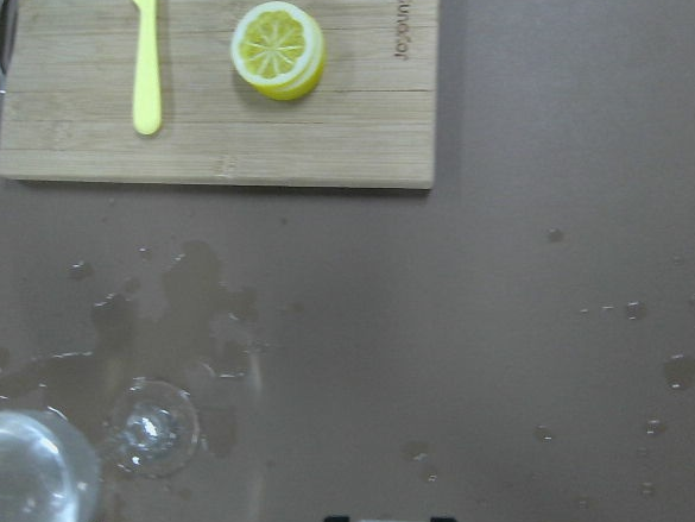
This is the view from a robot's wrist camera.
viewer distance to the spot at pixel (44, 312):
419 millimeters.
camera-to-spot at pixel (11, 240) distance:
428 millimeters.
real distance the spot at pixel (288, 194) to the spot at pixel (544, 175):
177 millimeters.
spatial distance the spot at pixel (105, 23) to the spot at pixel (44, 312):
223 millimeters.
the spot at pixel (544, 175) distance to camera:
367 millimeters.
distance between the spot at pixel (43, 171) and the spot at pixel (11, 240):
65 millimeters.
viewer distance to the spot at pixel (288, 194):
394 millimeters.
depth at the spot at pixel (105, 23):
408 millimeters.
